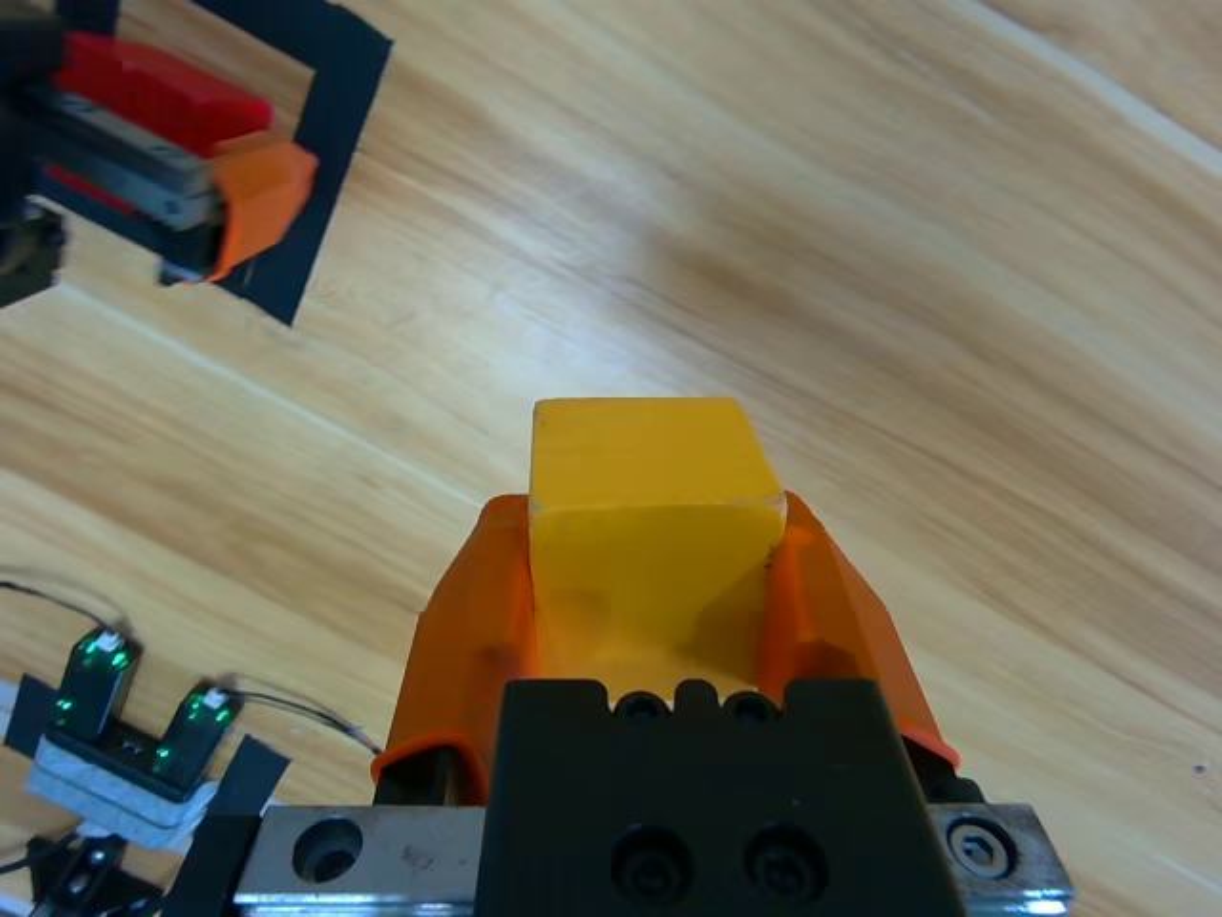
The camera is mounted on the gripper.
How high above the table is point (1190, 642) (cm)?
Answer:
0.0 cm.
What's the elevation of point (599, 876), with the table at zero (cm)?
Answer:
20.9 cm.
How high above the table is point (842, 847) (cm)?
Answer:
20.4 cm.
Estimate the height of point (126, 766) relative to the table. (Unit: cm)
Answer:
1.9 cm.
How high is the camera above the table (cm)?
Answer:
25.2 cm.
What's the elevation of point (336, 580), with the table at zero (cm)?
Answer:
0.0 cm.
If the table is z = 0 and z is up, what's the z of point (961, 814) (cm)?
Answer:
19.1 cm.
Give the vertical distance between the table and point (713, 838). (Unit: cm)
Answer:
20.5 cm.
